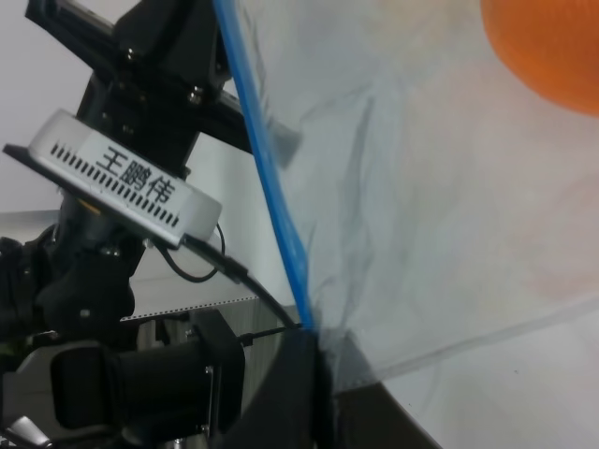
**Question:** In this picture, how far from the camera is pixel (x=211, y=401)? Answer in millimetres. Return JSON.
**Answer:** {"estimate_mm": 558}

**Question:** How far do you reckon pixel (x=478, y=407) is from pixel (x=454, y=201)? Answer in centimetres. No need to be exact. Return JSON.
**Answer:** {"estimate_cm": 12}

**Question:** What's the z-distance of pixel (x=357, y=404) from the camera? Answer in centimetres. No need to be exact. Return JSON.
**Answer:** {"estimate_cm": 9}

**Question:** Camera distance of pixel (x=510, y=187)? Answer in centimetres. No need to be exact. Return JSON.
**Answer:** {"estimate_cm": 25}

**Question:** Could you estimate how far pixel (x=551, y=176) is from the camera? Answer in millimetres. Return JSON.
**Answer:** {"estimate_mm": 244}

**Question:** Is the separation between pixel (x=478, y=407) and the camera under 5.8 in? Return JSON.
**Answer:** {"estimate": false}

